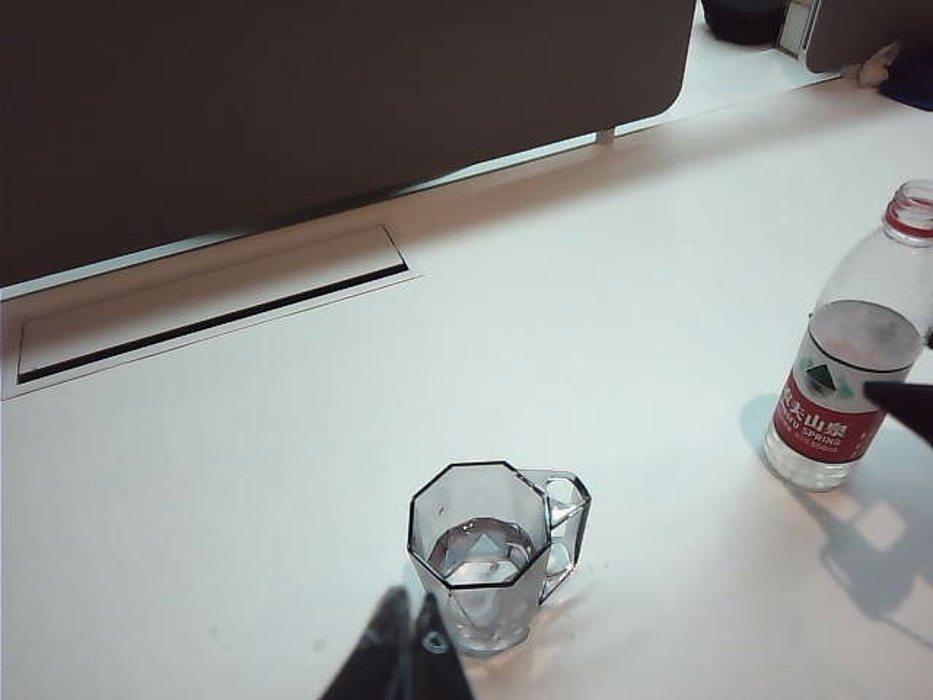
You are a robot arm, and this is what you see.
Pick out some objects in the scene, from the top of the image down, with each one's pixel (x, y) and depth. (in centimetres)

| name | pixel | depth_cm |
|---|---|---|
| dark desk divider panel | [126, 127] | 60.8 |
| plastic water bottle | [872, 320] | 37.6 |
| clear glass mug | [492, 541] | 43.7 |

